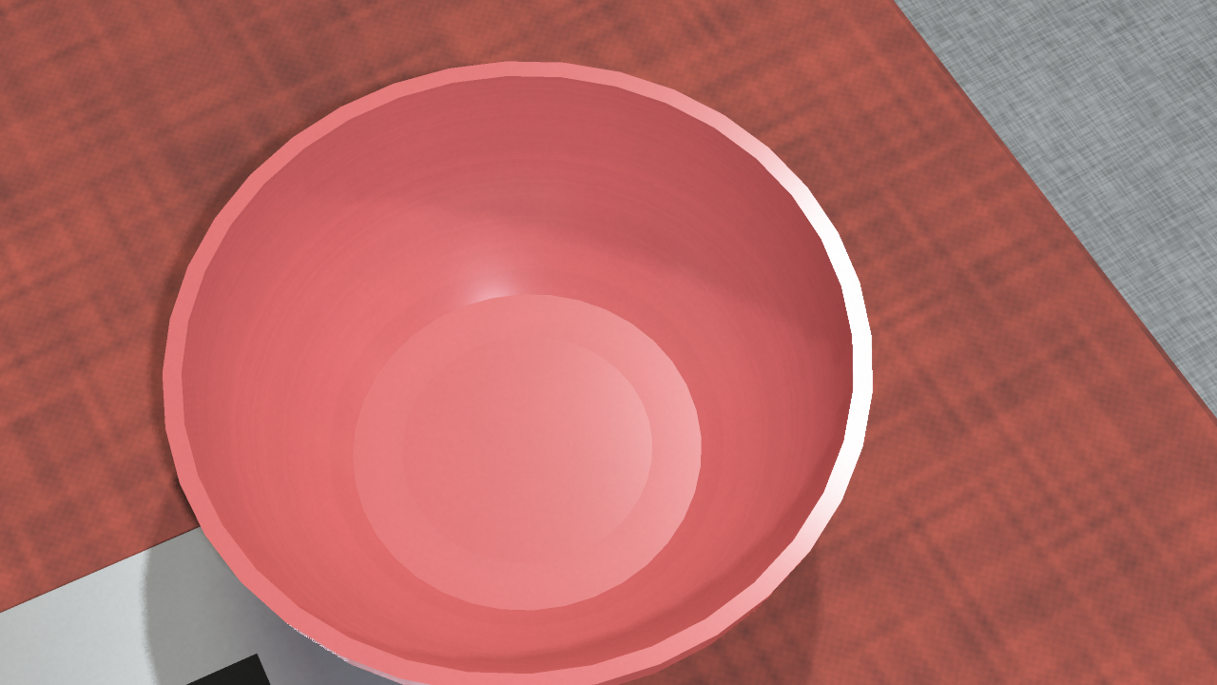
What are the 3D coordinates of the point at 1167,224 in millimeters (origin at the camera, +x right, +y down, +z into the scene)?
(286, -61, 1176)

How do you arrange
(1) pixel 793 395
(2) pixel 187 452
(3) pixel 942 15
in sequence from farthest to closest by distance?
(3) pixel 942 15, (1) pixel 793 395, (2) pixel 187 452

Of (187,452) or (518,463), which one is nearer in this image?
(187,452)

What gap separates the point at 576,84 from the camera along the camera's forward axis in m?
0.388

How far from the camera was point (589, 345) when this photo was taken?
0.402 meters

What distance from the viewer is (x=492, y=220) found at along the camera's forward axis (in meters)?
0.404

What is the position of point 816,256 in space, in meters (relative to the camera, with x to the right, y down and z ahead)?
(0.034, -0.014, 0.375)

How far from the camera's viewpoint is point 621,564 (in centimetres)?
38.3

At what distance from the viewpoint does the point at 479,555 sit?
384 mm

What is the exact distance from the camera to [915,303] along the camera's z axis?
0.413 metres

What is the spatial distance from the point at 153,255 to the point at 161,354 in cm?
2.1

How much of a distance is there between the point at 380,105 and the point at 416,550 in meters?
0.075

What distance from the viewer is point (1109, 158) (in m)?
1.195

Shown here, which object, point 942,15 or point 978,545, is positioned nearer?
point 978,545

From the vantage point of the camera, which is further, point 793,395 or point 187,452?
point 793,395

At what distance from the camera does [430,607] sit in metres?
0.376

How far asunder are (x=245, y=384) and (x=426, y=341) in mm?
36

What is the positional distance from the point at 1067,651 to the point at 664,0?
0.488ft

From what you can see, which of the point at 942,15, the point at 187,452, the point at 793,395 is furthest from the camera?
the point at 942,15

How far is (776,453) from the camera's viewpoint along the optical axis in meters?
0.380

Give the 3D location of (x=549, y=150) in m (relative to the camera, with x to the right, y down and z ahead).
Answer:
(-0.010, -0.033, 0.399)

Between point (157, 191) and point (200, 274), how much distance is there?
0.199 feet

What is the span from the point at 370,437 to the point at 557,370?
34 millimetres
